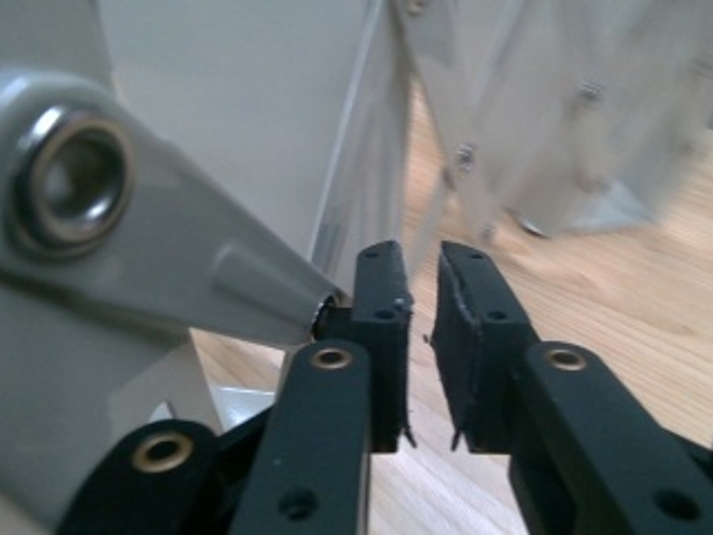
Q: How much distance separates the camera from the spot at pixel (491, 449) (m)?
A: 0.082 meters
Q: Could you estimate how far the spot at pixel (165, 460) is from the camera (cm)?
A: 6.1 centimeters
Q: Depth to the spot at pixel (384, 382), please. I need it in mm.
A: 77 millimeters
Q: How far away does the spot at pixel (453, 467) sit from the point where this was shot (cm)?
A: 16.8 centimeters
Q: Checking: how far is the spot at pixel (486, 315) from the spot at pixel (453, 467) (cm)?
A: 10.8 centimeters
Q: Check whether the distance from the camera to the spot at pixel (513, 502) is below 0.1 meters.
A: no
